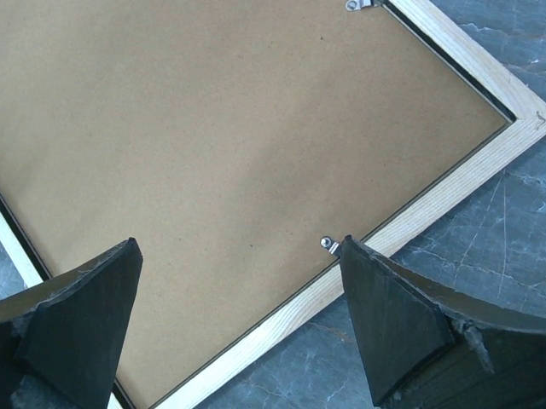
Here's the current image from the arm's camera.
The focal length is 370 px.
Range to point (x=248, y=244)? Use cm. 24.6 centimetres
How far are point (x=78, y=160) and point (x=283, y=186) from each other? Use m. 0.164 metres
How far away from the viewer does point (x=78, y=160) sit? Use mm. 277 millimetres
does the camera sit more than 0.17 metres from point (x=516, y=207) yep
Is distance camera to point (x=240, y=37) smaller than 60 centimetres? yep
